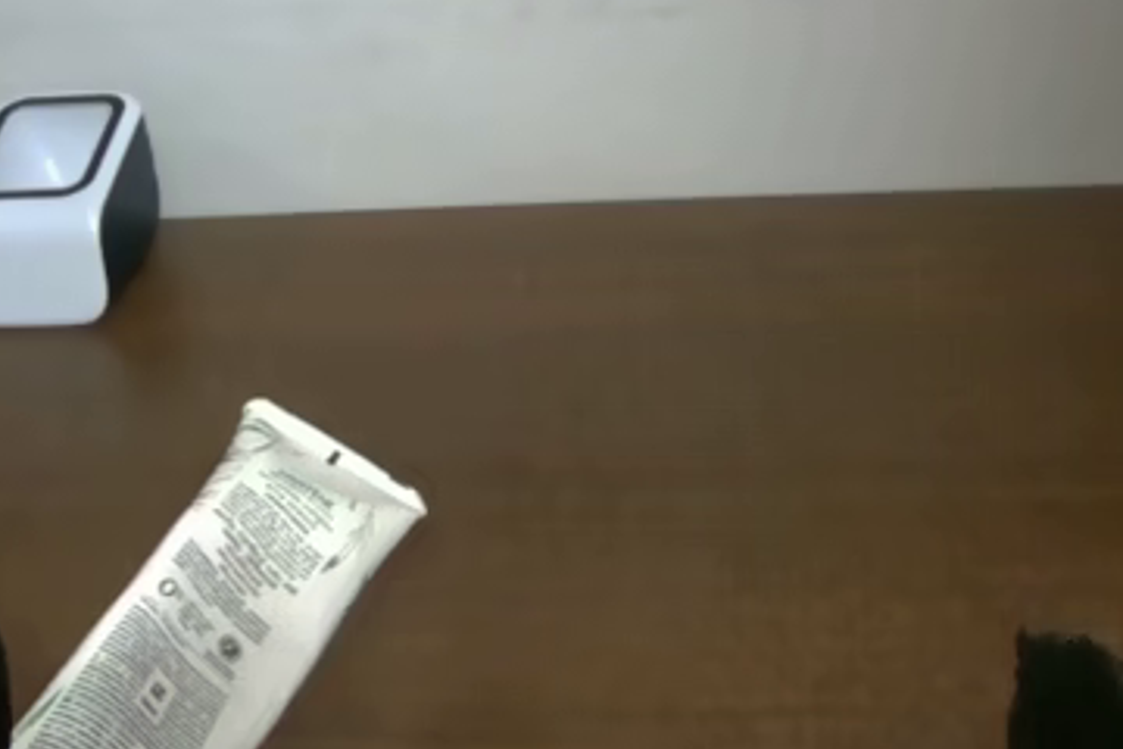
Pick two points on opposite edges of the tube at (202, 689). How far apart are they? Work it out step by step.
Actual size ≈ 5.6 cm
Edge pixels: (104, 619), (266, 735)
Size in pixels = sqrt((266 - 104)^2 + (735 - 619)^2) = 199 px
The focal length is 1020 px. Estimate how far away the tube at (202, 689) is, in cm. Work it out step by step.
Distance = focal length * actual size / size in pixels = 1020 * 5.6 / 199 = 28.7 cm
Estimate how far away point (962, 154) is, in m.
0.613
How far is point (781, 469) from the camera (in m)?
0.393
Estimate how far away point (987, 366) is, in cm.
44.7
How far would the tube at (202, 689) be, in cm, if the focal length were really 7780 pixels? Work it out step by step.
Distance = focal length * actual size / size in pixels = 7780 * 5.6 / 199 = 218.9 cm
